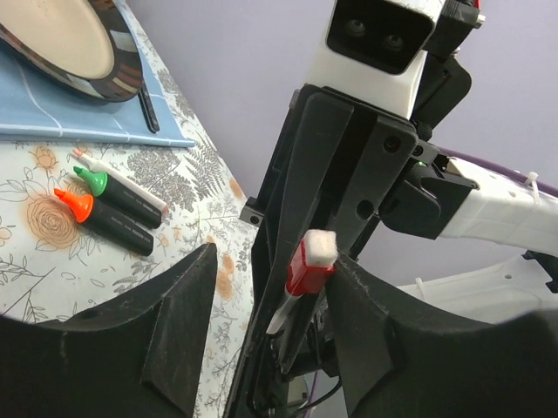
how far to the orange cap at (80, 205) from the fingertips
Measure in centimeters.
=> 19.0 centimeters.
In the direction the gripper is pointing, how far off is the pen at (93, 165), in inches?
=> 5.7 inches.
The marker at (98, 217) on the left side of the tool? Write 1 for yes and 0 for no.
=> 1
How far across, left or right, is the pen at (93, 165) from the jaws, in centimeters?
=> 15.9 centimeters to the left.
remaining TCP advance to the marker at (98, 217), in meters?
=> 0.089 meters.
